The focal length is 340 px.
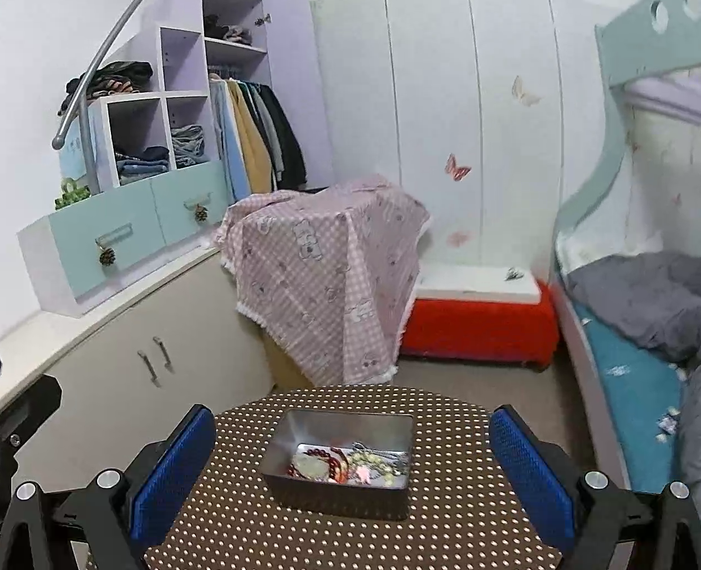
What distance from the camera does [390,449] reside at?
35.5cm

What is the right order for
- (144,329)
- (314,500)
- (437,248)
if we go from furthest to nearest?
(437,248) → (144,329) → (314,500)

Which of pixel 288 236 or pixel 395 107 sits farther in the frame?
pixel 395 107

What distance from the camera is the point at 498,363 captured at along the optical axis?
1.493m

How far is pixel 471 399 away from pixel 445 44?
1581mm

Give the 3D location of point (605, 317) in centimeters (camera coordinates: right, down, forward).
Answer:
(89.9, 9.5, 96.1)

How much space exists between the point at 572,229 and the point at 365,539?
1594 millimetres

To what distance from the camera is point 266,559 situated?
243mm

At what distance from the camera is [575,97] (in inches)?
44.53

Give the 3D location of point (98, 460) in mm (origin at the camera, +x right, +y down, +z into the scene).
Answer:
(-639, 426, 603)

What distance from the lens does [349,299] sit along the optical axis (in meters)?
1.016

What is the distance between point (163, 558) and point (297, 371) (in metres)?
1.085

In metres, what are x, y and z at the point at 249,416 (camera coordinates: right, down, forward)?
(-0.142, 0.181, 0.438)

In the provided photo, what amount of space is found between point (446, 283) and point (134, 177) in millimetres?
1299

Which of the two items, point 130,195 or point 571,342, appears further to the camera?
point 571,342

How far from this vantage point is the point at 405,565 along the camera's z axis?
22.9cm

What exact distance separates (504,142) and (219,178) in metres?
1.222

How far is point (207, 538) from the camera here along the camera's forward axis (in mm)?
261

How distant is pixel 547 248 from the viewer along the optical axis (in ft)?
4.843

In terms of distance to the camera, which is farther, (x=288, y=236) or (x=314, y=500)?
(x=288, y=236)

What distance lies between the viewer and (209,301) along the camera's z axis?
3.464 feet

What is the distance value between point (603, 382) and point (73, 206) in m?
1.510

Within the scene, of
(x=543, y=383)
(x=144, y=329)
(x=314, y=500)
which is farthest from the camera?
(x=543, y=383)
